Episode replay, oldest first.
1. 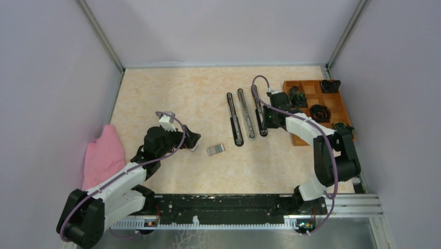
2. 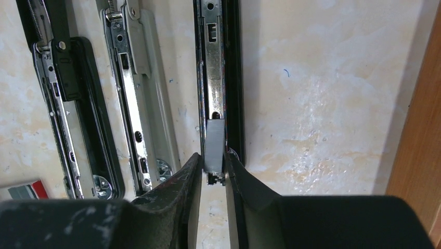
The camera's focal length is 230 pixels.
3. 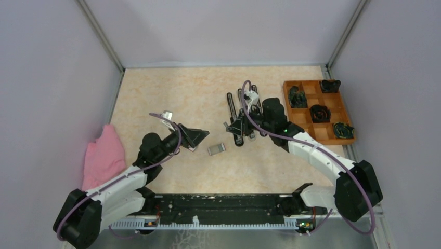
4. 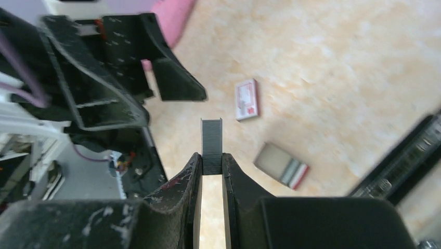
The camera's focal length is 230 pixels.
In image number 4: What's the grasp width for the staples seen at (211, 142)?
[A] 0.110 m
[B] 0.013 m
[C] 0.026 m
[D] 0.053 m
[B] 0.013 m

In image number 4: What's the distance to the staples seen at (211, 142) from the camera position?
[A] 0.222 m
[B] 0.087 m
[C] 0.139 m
[C] 0.139 m

